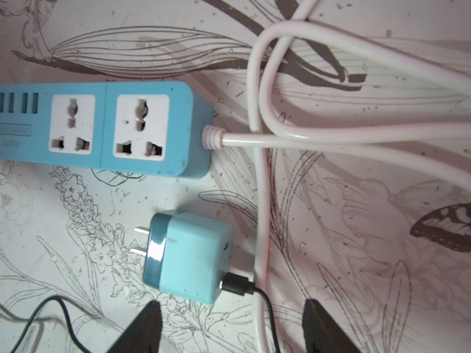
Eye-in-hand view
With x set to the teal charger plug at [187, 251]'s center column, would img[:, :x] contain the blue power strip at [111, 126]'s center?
yes
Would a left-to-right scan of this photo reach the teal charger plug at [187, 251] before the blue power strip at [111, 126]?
no
